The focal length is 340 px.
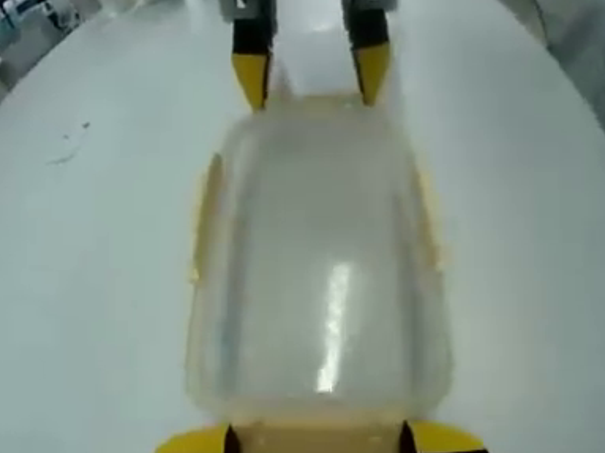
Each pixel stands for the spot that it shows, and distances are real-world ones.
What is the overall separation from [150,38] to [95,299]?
47.7 centimetres

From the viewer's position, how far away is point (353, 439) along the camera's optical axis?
4.04 inches

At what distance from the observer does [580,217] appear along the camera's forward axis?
0.186m

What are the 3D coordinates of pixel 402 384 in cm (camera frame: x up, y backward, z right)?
(-7.7, -14.6, 4.9)

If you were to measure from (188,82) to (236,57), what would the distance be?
0.189m

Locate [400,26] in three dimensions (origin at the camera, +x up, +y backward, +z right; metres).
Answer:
(0.263, -0.364, 0.121)

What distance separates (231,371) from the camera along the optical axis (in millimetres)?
161

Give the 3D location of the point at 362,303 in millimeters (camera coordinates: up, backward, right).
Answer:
(-40, -171, 32)

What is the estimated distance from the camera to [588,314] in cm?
14.8

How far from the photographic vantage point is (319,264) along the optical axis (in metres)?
0.188

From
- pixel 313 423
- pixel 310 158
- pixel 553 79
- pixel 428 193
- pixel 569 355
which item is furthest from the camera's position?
pixel 553 79

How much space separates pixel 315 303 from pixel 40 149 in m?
0.424

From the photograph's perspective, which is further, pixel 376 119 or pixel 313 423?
pixel 376 119

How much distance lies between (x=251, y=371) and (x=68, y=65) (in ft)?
2.474

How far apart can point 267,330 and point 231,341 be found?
21 millimetres

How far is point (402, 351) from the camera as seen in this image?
0.155m

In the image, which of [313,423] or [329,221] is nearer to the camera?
[313,423]

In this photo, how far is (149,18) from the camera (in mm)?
569

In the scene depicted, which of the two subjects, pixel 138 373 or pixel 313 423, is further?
pixel 138 373

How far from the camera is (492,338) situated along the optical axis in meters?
0.153

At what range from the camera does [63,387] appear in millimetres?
166

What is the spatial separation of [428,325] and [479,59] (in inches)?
12.44

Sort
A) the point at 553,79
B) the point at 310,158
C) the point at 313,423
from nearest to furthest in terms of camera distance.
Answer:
the point at 313,423 < the point at 310,158 < the point at 553,79
